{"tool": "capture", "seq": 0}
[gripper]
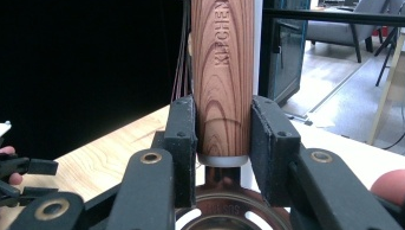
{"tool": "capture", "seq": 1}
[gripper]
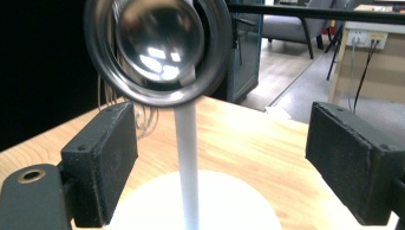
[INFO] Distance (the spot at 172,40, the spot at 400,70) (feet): 5
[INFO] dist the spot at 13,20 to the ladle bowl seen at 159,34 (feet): 3
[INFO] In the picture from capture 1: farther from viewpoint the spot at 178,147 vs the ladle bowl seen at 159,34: spot at 178,147
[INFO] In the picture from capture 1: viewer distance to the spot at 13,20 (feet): 3
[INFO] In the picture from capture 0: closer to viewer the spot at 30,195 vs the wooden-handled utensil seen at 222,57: wooden-handled utensil seen at 222,57
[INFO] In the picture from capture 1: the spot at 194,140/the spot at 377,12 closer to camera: spot at 194,140
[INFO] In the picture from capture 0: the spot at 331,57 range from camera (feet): 10
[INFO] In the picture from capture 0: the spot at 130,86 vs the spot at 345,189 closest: spot at 345,189
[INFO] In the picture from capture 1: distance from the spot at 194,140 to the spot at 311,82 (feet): 8
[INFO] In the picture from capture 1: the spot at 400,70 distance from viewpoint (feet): 4
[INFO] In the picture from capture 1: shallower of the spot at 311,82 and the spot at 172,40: spot at 172,40
